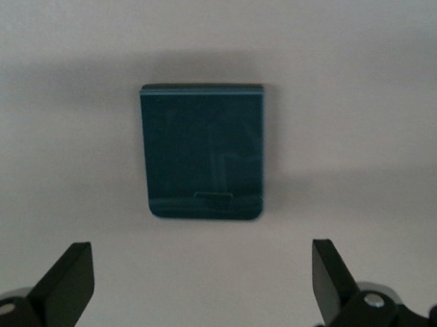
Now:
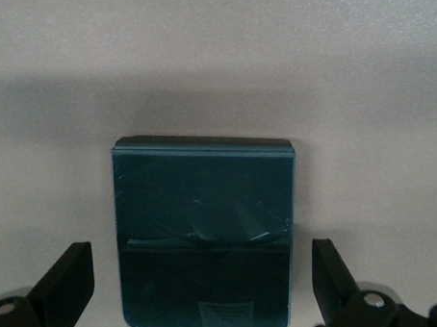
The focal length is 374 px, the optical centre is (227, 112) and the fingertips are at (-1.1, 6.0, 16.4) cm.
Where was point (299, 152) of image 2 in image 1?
[270, 94]
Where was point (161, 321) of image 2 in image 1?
[175, 212]
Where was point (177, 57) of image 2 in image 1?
[183, 27]
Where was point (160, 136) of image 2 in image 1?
[172, 83]
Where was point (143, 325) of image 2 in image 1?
[165, 214]
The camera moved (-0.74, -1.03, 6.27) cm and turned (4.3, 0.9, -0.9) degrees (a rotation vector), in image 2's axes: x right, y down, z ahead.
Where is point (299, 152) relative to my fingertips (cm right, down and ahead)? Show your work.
In image 1: (270, 94)
Lens distortion: small
Without the rotation = (270, 94) rotated by (-4.3, -0.9, 0.9) degrees = (264, 123)
Shift in x = 264 - 299 = -35 px
Pixels from centre = 264 - 227 = 37 px
Depth = (focal length * move right - pixels from centre * move ahead) / shift = (374 * (-0.74) - 37 * 6.27) / (-35) = (-276.76 - 231.99) / (-35) = -508.75 / (-35) = 14.5 cm
Right of the camera = (x - centre x) * depth / focal length = (299 - 227) * 14.5 / 374 = 2.8 cm
Down from the camera = (y - centre y) * depth / focal length = (152 - 112) * 14.5 / 374 = 1.6 cm
From the fingertips = (right, down, depth) - fingertips = (2.8, 1.6, 14.5) - (-1.1, 6.0, 16.4) = (3.9, -4.4, -1.9) cm
If I closed now, would that point be between the fingertips? no
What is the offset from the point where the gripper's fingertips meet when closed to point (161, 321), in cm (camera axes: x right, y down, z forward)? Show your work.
In image 1: (175, 212)
Lens distortion: small
Without the rotation = (175, 212) rotated by (-4.3, -0.9, 0.9) degrees = (166, 242)
Shift in y = 242 - 321 = -79 px
Pixels from centre = 242 - 112 = 130 px
Depth = (focal length * move down - pixels from centre * move ahead) / shift = (374 * (-1.03) - 130 * 6.27) / (-79) = (-385.22 - 815.1) / (-79) = -1200.32 / (-79) = 15.2 cm
Right of the camera = (x - centre x) * depth / focal length = (161 - 227) * 15.2 / 374 = -2.7 cm
Down from the camera = (y - centre y) * depth / focal length = (321 - 112) * 15.2 / 374 = 8.5 cm
From the fingertips = (right, down, depth) - fingertips = (-2.7, 8.5, 15.2) - (-1.1, 6.0, 16.4) = (-1.6, 2.5, -1.2) cm
If I closed now, would that point be between the fingertips? no
